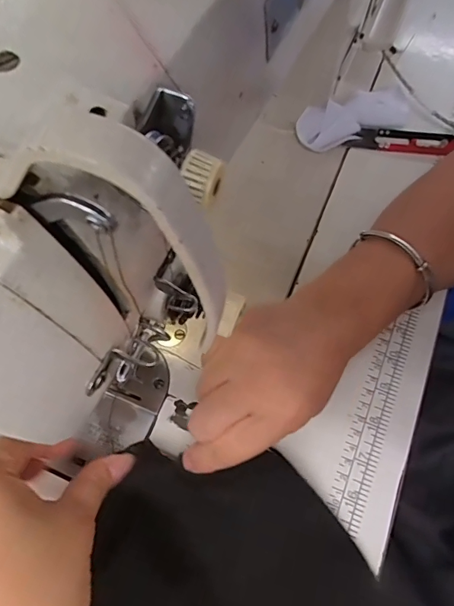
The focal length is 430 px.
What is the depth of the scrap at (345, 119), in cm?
38.5
